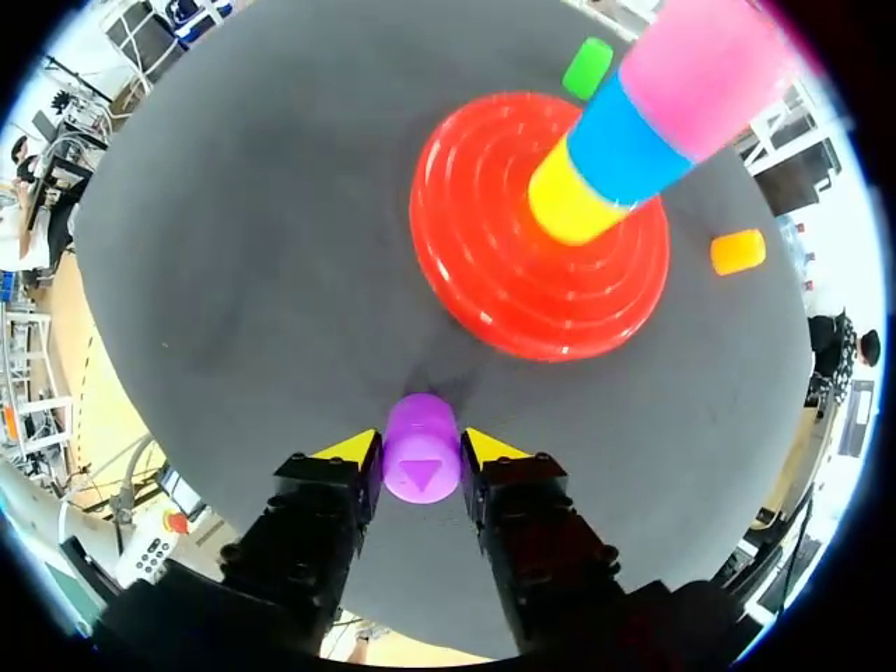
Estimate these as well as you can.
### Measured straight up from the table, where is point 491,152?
Its height is 0.024m.

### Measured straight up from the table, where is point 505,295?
It's 0.025m up.

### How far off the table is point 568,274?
Its height is 0.025m.

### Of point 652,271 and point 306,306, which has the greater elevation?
Point 652,271 is higher.

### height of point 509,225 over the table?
Its height is 0.025m.

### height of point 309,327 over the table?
Its height is 0.000m.

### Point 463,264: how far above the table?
It's 0.024m up.

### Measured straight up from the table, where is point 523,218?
Its height is 0.025m.

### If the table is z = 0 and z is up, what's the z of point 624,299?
It's 0.024m up.

